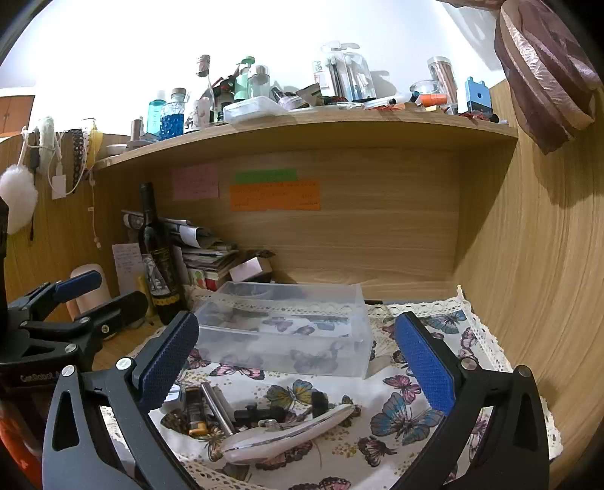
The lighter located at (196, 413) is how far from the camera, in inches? Maybe 8.3 inches.
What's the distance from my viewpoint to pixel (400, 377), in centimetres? Maybe 26.7 centimetres.
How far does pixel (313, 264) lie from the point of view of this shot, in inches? Looks like 20.5 inches.
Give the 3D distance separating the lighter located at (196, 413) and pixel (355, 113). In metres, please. Best guess: 0.401 metres.
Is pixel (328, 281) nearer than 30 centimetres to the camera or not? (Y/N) N
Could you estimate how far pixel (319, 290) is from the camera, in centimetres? 41.8 centimetres from the camera.
